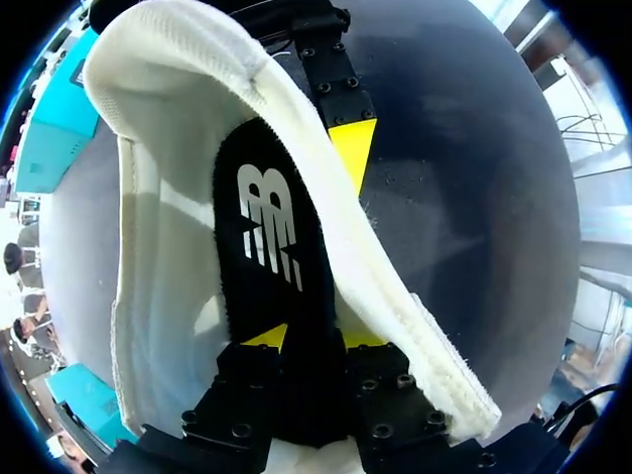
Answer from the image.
Point (432, 196) appears at a camera distance of 0.12 m.
As far as I can tell, point (437, 232) is 0.12 m from the camera.
From the viewpoint of this photo, point (456, 146) is 0.12 m away.
